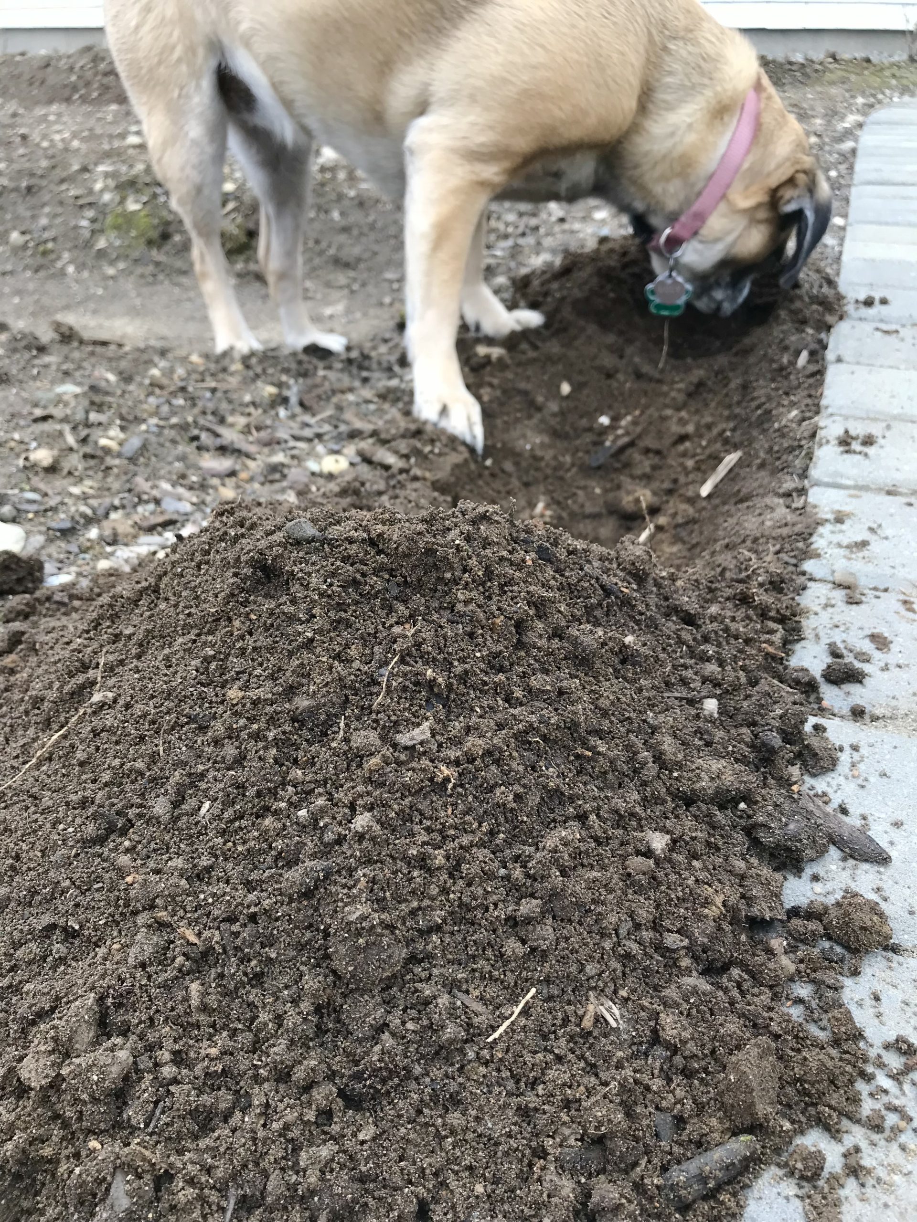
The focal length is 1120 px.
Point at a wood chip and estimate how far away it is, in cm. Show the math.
Position in the image: (708, 1171)
Edges: (664, 1196), (757, 1142)
Size in pixels = √((757 − 664)² + (1196 − 1142)²) = 108 px
Actual size ≈ 6.6 cm
Depth = focal length × actual size / size in pixels = 1120 × 6.6 / 108 = 68.4 cm
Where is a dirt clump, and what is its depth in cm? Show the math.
Position in the image: (751, 1085)
Edges: (742, 1132), (760, 1039)
Size in pixels = √((760 − 742)² + (1132 − 1039)²) = 95 px
Actual size ≈ 5.9 cm
Depth = focal length × actual size / size in pixels = 1120 × 5.9 / 95 = 69.6 cm
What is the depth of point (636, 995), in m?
0.732
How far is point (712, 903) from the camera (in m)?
0.769
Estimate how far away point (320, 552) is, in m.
0.859
